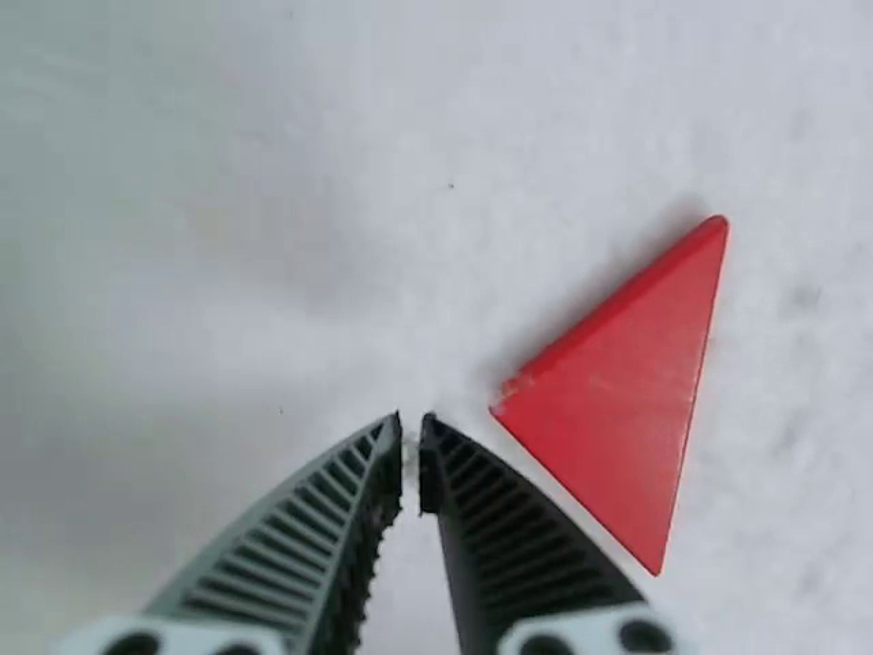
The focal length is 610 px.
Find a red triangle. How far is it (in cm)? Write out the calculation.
Position in the image: (598, 408)
Endpoints: (528, 364), (694, 396)
Size in pixels = √((694 − 528)² + (396 − 364)²) = 169 px
Real size ≈ 4.1 cm
Distance from the camera = focal length × real size ÷ size in pixels = 610 × 4.1 ÷ 169 = 14.8 cm
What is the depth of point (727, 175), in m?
0.14
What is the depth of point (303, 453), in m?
0.16
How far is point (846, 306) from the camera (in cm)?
14.4
